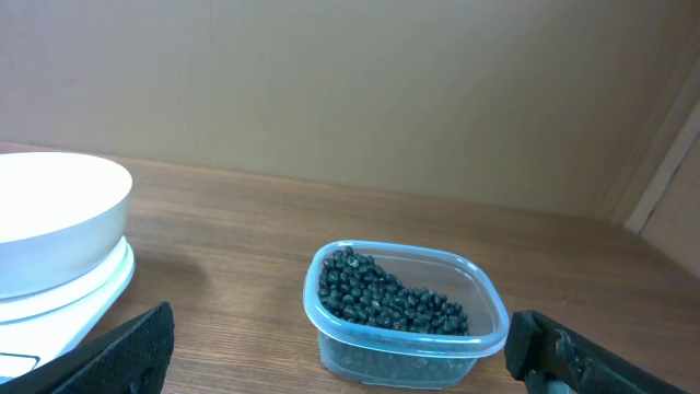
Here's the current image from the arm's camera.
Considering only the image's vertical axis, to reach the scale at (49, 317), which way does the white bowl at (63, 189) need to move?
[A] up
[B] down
B

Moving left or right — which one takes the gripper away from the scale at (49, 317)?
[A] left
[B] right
B

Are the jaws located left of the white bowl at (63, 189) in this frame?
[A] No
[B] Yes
A

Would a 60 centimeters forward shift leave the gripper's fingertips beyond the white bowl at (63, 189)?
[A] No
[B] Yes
B

